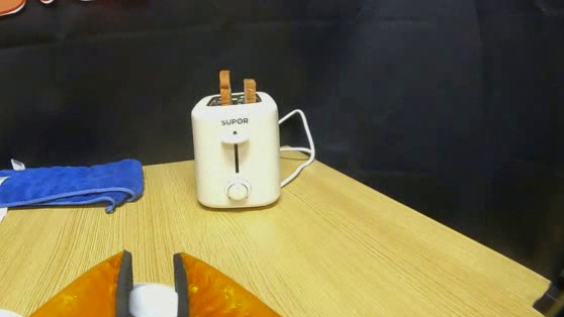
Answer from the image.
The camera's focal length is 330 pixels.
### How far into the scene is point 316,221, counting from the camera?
It's 43.6 centimeters away.

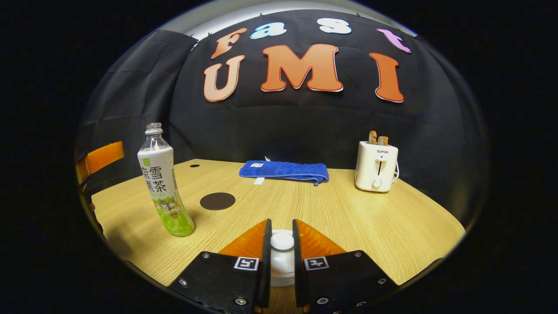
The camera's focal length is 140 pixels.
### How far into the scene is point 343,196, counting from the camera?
It's 36.3 centimeters away.

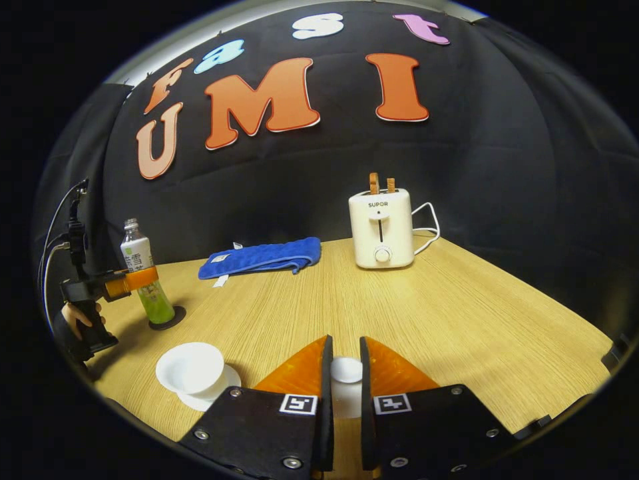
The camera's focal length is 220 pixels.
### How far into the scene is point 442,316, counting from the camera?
It's 22.4 centimeters away.

